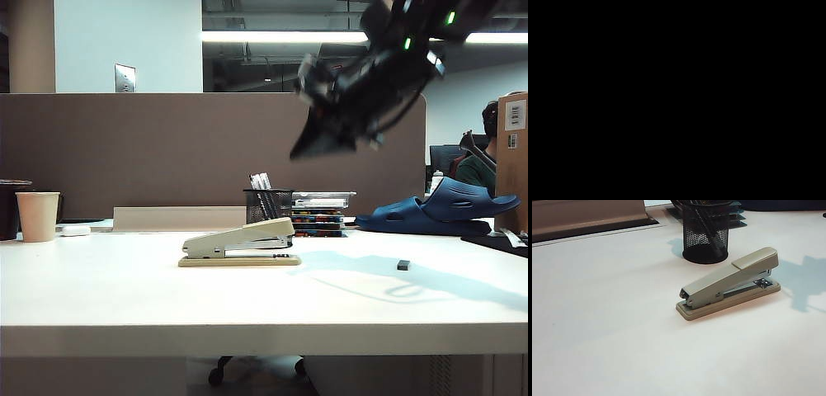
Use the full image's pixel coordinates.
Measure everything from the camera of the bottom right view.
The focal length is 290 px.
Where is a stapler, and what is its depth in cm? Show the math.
Position in the image: (728, 281)
Edges: (722, 267), (734, 305)
Size in the image = √((734 - 722)² + (305 - 267)²) = 40 px
True size ≈ 5.4 cm
Distance = focal length × true size / size in the image = 290 × 5.4 / 40 = 39.1 cm
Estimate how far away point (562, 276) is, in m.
0.455
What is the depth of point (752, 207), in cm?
75.6
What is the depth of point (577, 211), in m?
0.645
